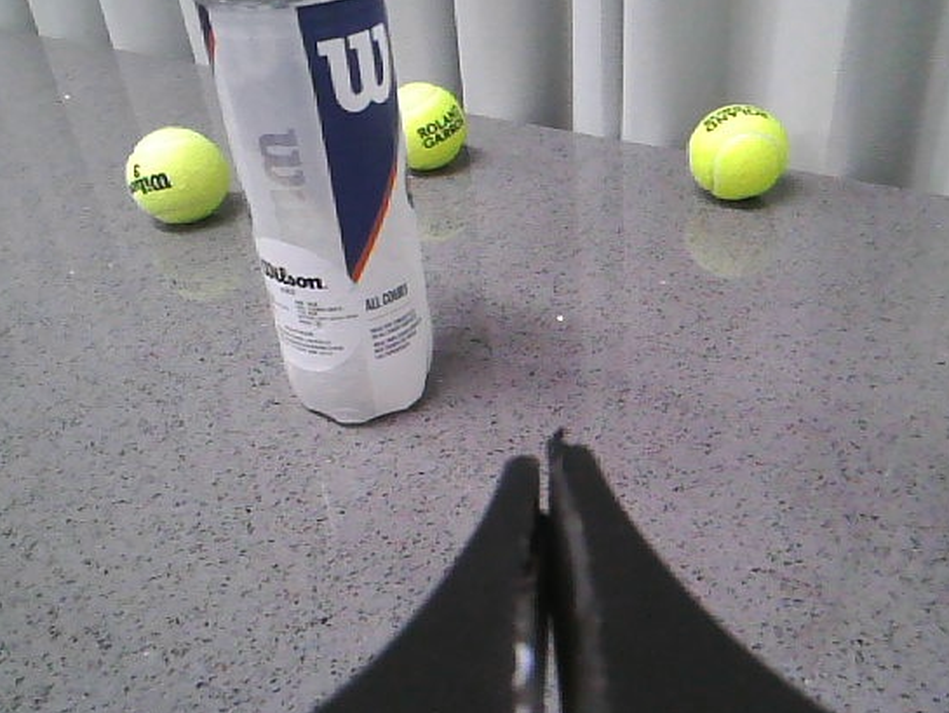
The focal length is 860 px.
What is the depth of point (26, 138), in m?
0.770
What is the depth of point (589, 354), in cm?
46.9
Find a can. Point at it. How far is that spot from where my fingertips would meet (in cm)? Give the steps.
Where the fingertips would meet: pixel (556, 517), depth ~ 11.7 cm
Can: pixel (293, 23), depth ~ 30.8 cm
Ahead = object depth - fingertip depth = 30.8 - 11.7 = 19.1 cm
Right of the fingertips ~ -8.9 cm
Down from the fingertips ~ -12.4 cm
Distance = sqrt(ahead**2 + right**2 + down**2) = sqrt(19.1**2 + (-8.9)**2 + (-12.4)**2) = 24.4 cm
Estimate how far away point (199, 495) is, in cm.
38.8
